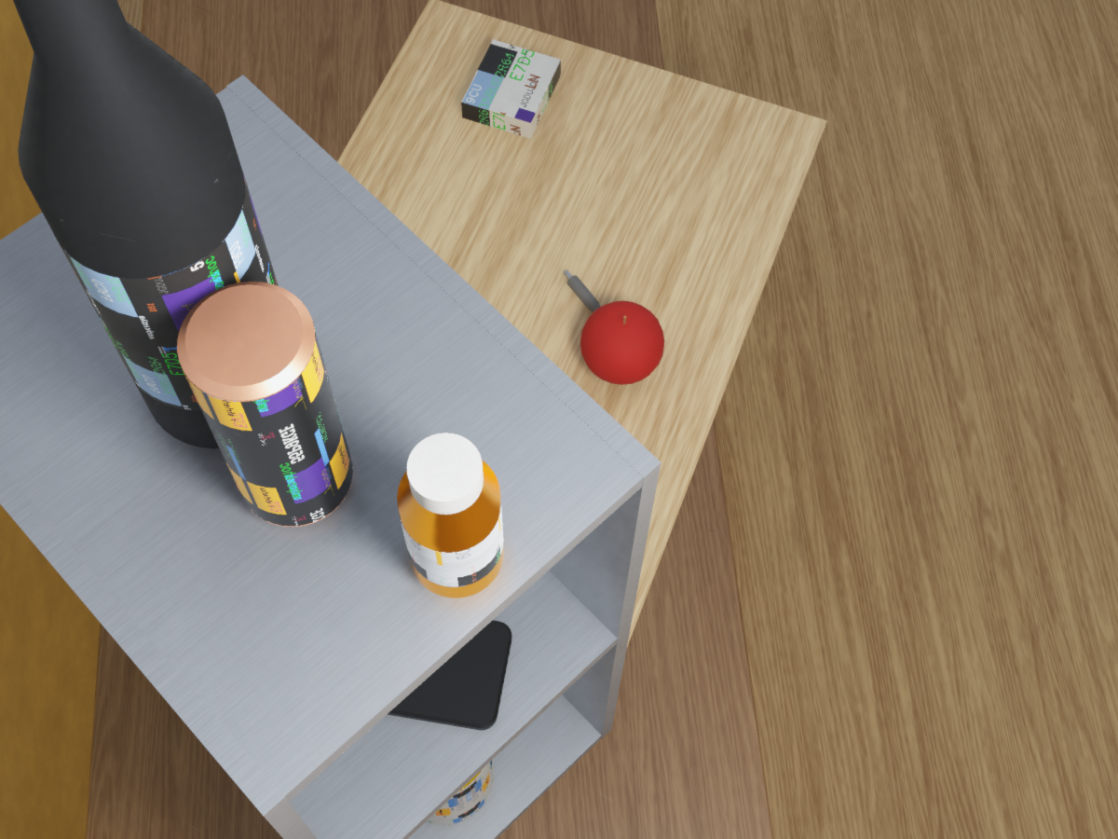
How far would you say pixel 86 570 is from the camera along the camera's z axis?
641mm

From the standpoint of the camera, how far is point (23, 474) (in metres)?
0.662

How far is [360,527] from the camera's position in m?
0.652

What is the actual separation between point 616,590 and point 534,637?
0.090m

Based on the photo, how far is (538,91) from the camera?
1370mm

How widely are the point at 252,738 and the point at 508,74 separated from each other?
90.9 cm

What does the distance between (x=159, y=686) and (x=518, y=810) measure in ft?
1.690

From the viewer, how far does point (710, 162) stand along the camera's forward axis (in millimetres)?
1366

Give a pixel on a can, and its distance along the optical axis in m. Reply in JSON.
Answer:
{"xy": [267, 401], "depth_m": 0.540}

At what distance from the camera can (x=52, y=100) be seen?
1.556 ft

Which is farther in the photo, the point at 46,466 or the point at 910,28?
the point at 910,28

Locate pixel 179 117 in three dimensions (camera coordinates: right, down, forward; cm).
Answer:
(-13.3, -10.6, 49.6)

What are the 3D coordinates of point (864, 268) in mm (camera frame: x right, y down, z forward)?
(445, -219, 2061)

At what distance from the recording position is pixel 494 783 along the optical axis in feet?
3.565

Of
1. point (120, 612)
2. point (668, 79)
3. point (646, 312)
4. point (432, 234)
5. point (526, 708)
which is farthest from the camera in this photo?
point (668, 79)

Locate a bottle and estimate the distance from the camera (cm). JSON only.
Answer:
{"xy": [451, 516], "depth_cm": 56.9}

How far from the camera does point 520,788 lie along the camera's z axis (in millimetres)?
1085

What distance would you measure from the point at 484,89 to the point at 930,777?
992 mm

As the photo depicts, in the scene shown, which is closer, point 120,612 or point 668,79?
point 120,612
